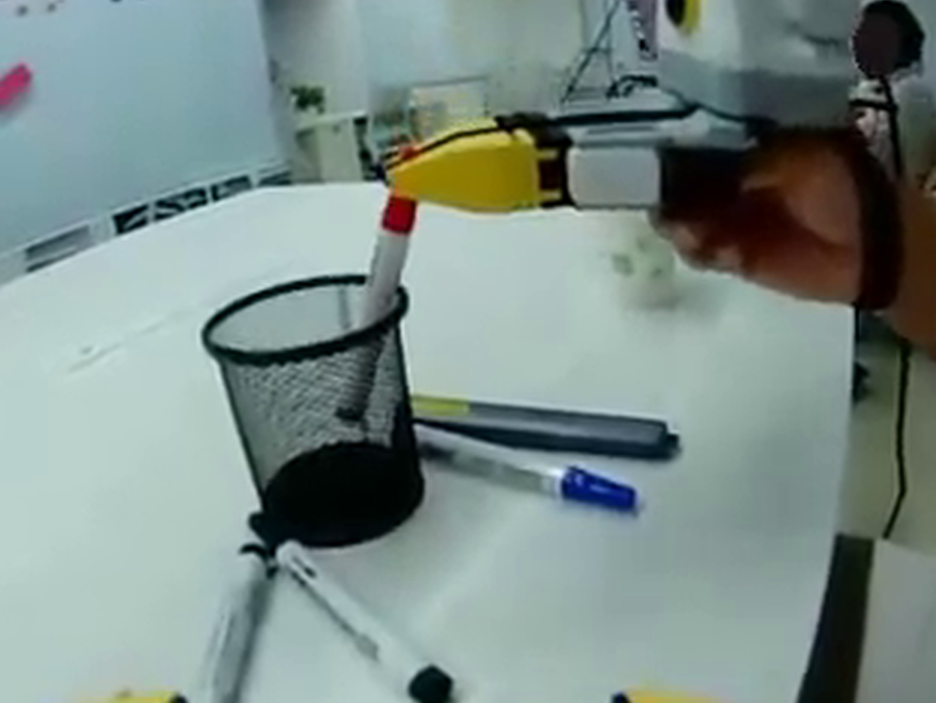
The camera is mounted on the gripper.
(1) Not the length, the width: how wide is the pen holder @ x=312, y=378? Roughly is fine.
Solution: Roughly 7 cm
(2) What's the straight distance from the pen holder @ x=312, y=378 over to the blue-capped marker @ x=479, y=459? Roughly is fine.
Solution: Roughly 11 cm
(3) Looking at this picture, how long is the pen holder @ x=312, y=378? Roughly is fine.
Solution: Roughly 12 cm
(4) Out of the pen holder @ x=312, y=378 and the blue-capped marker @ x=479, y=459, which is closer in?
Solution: The pen holder
